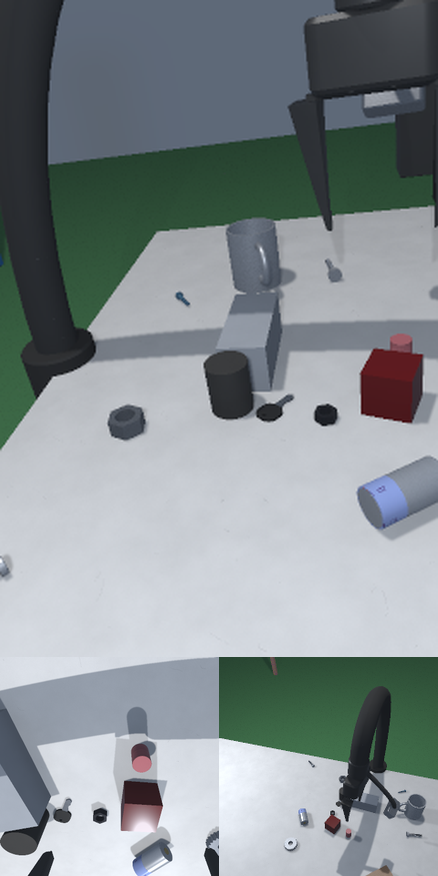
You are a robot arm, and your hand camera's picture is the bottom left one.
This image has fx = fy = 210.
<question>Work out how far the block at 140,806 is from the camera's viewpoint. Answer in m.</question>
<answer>0.244 m.</answer>
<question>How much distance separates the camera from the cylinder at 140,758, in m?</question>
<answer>0.226 m.</answer>
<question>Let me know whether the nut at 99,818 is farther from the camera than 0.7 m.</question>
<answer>Nope.</answer>
